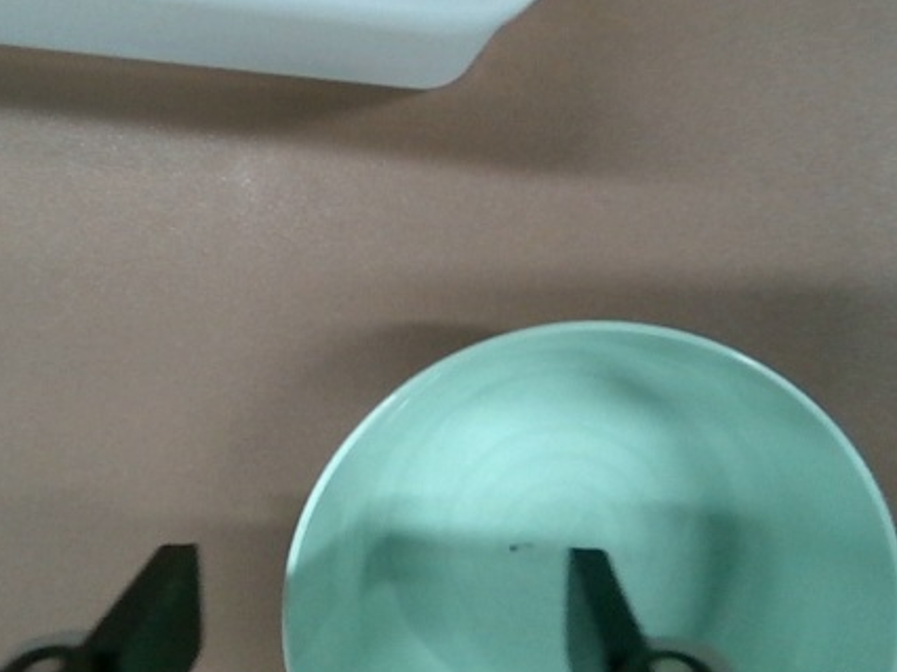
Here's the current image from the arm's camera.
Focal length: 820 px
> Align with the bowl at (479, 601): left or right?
right
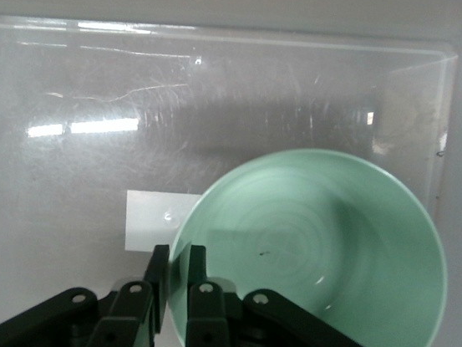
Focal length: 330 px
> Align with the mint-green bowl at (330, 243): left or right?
right
